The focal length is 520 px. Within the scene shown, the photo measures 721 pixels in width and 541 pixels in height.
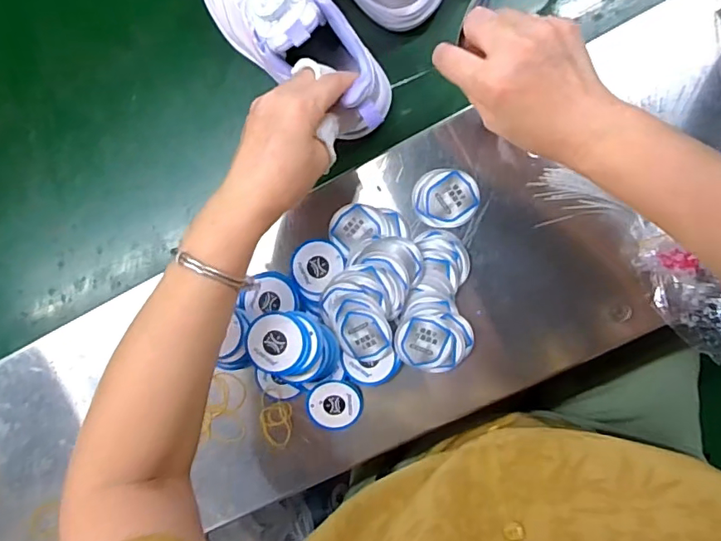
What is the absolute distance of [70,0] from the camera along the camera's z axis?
0.50 m

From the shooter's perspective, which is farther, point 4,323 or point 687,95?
point 4,323

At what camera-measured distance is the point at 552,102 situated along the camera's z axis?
32.1 cm

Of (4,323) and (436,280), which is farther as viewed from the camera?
(4,323)

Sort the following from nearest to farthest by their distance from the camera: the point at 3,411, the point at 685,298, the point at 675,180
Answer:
the point at 675,180 → the point at 685,298 → the point at 3,411

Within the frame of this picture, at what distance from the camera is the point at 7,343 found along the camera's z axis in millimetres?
528

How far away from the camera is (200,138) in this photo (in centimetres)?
50.0

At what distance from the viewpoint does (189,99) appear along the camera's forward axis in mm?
498

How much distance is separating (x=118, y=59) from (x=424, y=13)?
298mm

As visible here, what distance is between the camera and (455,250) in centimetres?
43.5

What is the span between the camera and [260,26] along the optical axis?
382 millimetres

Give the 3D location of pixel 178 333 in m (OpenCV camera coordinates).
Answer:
(-0.117, 0.040, 0.333)

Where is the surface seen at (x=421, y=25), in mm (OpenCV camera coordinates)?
(53, -216, 455)

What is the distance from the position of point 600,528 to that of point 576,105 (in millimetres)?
255

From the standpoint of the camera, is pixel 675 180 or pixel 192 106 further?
pixel 192 106

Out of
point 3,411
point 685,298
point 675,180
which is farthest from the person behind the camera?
point 3,411

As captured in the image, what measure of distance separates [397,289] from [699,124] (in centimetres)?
28.0

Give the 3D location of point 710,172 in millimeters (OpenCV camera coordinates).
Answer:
(209, -59, 308)

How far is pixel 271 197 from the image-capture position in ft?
1.16

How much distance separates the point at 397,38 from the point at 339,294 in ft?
0.77

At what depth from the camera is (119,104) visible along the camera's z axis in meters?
0.50

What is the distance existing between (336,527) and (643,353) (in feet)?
1.48

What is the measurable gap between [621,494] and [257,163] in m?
0.31
